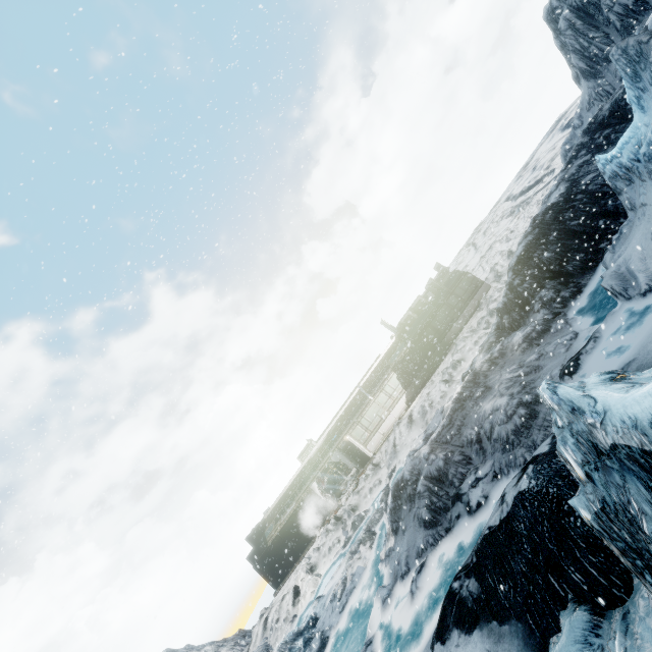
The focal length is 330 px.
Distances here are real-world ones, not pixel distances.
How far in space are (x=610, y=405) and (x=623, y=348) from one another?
8.90 metres

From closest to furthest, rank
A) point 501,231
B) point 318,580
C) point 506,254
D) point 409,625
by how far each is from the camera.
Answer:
point 409,625 < point 318,580 < point 506,254 < point 501,231

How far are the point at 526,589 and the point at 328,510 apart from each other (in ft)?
83.7

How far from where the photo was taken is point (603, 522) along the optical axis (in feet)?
8.36

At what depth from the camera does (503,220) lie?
43344 millimetres

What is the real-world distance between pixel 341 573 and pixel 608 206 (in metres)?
22.3

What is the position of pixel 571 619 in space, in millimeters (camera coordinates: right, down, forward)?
(3417, 4099, 4547)

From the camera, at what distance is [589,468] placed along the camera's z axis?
8.39ft

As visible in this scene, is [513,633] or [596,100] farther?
[596,100]

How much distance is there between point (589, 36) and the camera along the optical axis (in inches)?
919

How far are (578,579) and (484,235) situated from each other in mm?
49919

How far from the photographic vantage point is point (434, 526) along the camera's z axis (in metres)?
11.0

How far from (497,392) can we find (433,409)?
35.1 feet

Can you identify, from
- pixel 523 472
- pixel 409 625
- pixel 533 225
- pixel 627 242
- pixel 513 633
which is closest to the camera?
pixel 513 633

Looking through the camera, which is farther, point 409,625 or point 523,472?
point 409,625

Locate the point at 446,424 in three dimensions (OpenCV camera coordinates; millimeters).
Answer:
(5002, 4073, 13508)

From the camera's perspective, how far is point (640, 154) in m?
9.86

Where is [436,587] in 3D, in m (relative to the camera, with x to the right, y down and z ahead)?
(3.25, 7.69, 9.59)

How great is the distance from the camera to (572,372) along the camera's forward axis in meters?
9.94

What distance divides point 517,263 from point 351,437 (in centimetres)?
1931

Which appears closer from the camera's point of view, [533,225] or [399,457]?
[533,225]

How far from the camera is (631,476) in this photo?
2309 millimetres

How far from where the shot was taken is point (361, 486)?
24828 millimetres
